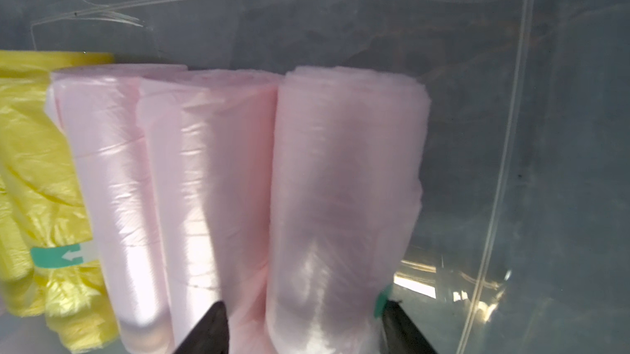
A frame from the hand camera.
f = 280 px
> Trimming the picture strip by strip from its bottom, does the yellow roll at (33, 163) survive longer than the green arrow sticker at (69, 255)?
yes
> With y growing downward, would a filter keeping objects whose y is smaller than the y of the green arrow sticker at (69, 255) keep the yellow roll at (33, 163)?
yes
